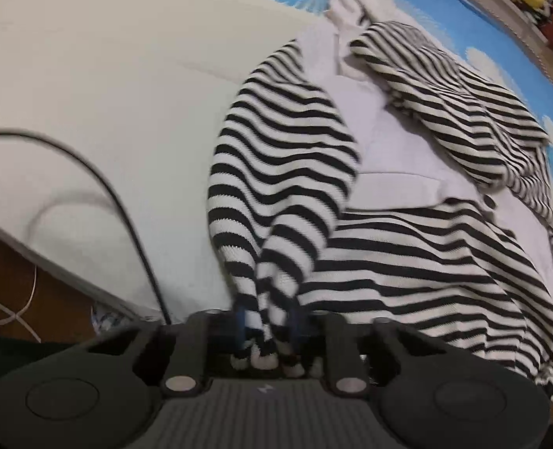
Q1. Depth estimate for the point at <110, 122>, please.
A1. 212 millimeters

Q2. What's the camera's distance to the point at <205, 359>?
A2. 70 millimeters

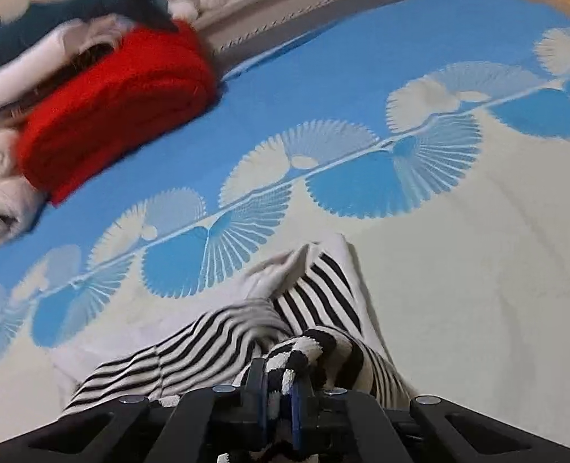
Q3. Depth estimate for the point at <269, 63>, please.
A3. 1078 millimeters

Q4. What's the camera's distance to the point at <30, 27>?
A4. 987 millimeters

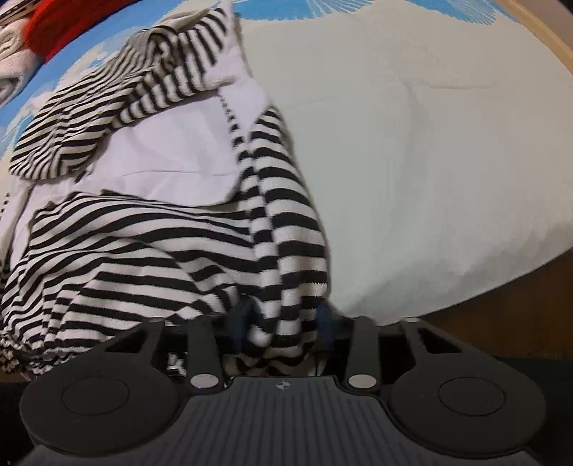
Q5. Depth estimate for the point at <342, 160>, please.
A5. 193 millimeters

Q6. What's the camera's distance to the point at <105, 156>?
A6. 237 millimeters

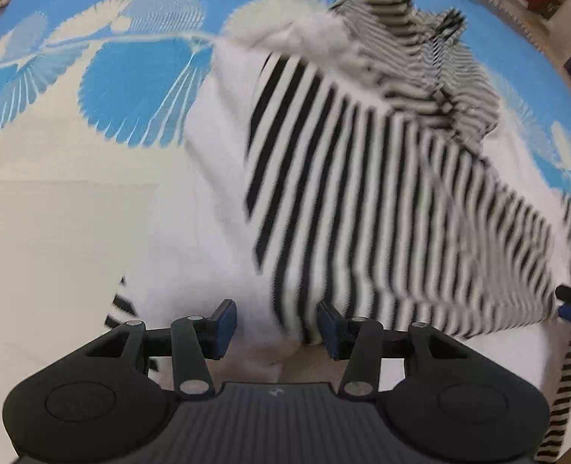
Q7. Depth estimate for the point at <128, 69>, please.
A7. 222 millimeters

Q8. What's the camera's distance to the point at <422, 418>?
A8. 45 millimeters

